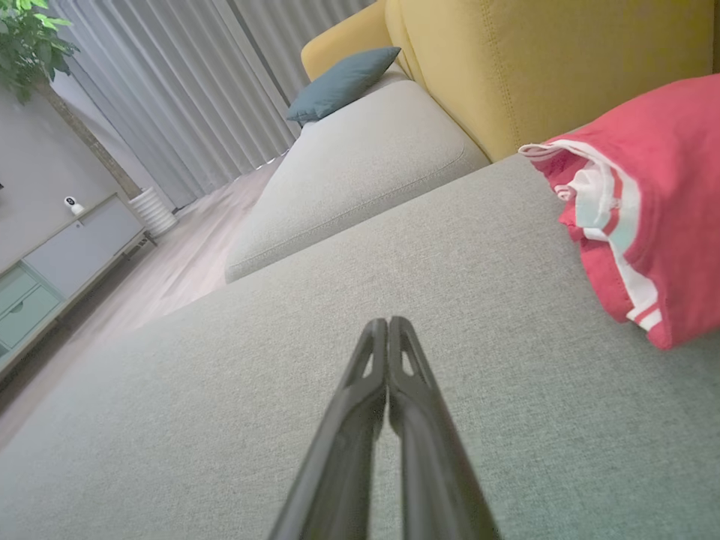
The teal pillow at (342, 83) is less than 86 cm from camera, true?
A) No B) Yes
A) No
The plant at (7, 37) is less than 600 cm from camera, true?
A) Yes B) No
A) Yes
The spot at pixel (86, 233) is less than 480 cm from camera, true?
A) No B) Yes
B) Yes
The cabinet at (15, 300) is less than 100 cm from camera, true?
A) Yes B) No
B) No
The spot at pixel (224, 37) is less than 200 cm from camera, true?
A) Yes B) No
B) No
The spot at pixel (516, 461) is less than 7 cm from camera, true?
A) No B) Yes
A) No
